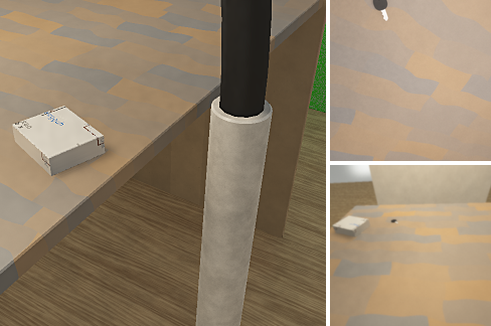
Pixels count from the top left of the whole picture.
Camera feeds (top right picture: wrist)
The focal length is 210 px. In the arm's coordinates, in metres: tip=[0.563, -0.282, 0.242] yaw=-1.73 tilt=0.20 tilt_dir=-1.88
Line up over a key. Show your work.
Key: pixel (381, 7)
Going straight down, the gripper lands at: (382, 11)
Offset right in the image ~ 0.000 m
Offset up in the image ~ 0.007 m
Image right, in the arm's axes = (cos(yaw), sin(yaw)) = (cos(-1.73), sin(-1.73)) = (-0.159, -0.987)
Image up, in the arm's axes = (-sin(yaw), cos(yaw)) = (0.987, -0.159)
Move = offset right * image right + offset up * image up = 0.000 * (-0.159, -0.987) + 0.007 * (0.987, -0.159) = (0.007, -0.001) m
Goal = tip + move = (0.563, -0.282) + (0.007, -0.001) = (0.570, -0.283) m
Length of the move = sqrt(0.007**2 + (-0.001)**2) = 0.007 m
Lined up to begin with (within 0.02 m)? 0.007 < 0.02, so yes
